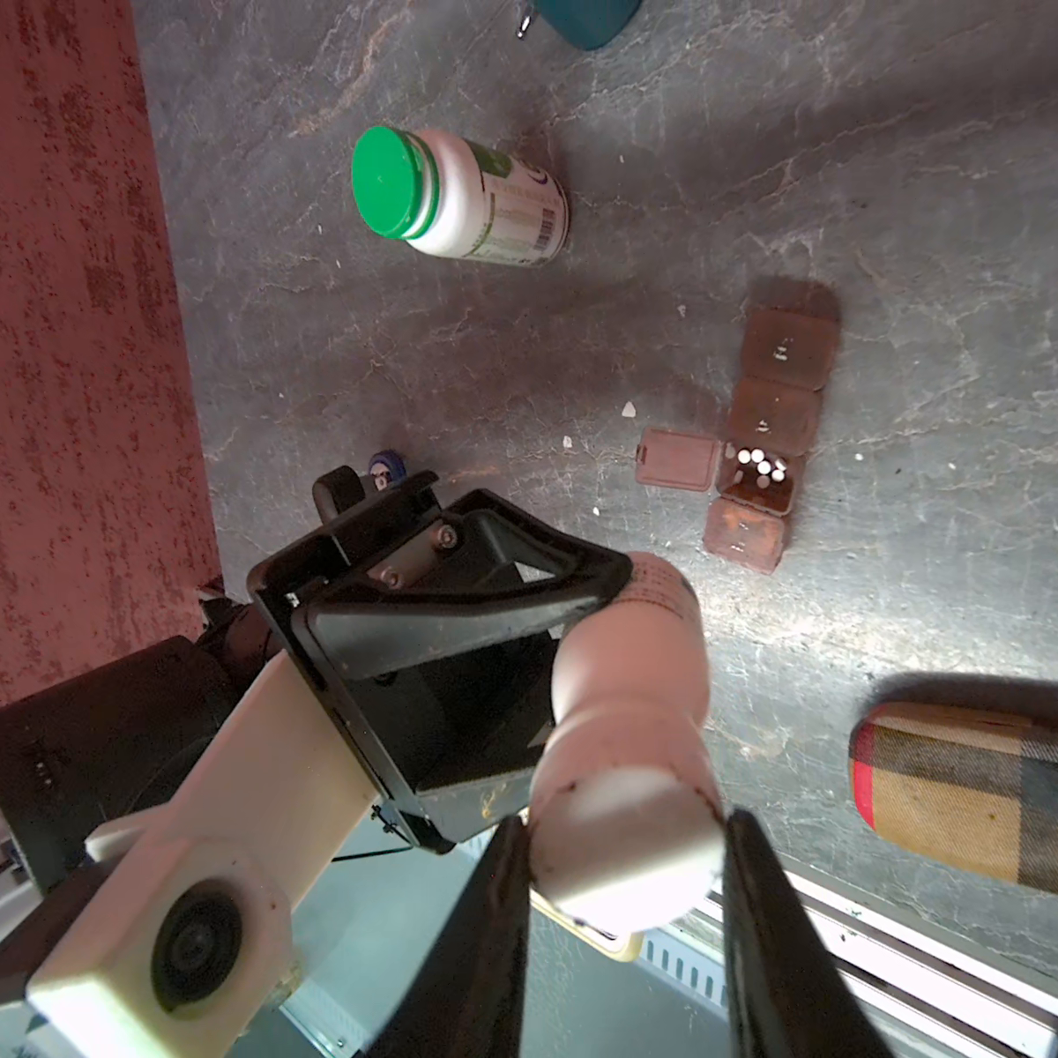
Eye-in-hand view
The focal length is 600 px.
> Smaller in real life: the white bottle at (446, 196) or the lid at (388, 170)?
The lid.
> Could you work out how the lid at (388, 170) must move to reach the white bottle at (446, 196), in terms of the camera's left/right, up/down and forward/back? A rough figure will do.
2 cm to the right; 0 cm down; 1 cm forward.
